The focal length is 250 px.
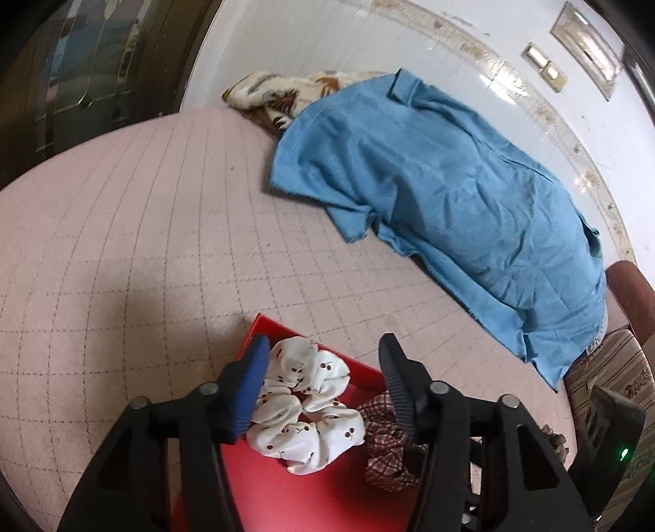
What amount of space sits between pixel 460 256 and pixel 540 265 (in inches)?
7.87

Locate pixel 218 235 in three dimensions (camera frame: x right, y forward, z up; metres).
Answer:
(-0.114, 0.251, 0.042)

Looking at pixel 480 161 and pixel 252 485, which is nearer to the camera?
pixel 252 485

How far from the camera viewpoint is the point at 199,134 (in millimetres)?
368

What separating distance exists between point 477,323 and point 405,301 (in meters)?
0.203

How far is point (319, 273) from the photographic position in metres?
0.291

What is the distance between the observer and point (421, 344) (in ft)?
0.975

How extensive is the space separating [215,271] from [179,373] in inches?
4.09

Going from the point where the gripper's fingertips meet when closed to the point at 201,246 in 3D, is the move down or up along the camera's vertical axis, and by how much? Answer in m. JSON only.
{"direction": "up", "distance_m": 0.063}

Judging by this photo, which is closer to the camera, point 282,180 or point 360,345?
point 360,345

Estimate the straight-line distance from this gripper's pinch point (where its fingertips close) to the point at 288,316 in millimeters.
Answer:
104

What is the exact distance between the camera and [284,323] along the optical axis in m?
0.222

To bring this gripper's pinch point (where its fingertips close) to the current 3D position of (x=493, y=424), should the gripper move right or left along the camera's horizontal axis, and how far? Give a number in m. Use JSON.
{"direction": "right", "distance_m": 0.058}

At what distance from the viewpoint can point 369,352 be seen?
0.813ft

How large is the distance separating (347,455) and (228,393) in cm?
13.9

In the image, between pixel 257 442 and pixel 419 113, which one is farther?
pixel 419 113

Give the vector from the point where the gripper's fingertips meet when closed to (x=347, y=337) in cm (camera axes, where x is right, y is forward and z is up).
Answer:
(2.3, 11.7, -2.8)

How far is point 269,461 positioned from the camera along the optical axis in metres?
0.130

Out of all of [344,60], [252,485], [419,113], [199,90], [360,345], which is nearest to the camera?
[252,485]

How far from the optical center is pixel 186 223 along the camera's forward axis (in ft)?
0.782

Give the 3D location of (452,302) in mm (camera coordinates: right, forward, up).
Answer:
(230, 413, -50)

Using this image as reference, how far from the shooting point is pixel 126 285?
16.1 centimetres

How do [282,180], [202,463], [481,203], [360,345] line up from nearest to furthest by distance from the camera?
[202,463] < [360,345] < [282,180] < [481,203]

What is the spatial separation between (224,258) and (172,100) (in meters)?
0.843

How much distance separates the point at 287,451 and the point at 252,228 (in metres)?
0.237

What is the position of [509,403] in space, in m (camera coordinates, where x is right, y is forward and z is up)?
(0.065, 0.062, -0.046)

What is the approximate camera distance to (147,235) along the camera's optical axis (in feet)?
0.663
